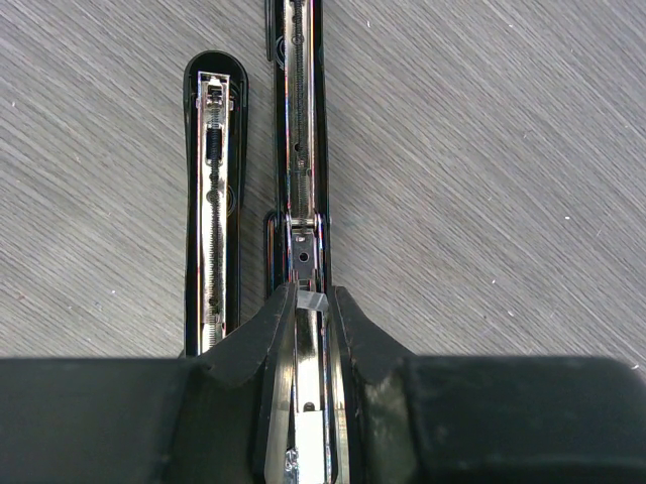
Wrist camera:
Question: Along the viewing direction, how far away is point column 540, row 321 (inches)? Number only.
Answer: 9

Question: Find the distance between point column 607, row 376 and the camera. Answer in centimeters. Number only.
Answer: 3

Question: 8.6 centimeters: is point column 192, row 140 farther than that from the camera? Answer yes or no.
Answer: Yes

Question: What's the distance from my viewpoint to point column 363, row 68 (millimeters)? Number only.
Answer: 203

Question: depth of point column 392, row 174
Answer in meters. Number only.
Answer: 0.21

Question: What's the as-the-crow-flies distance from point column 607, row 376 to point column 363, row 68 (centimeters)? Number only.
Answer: 20

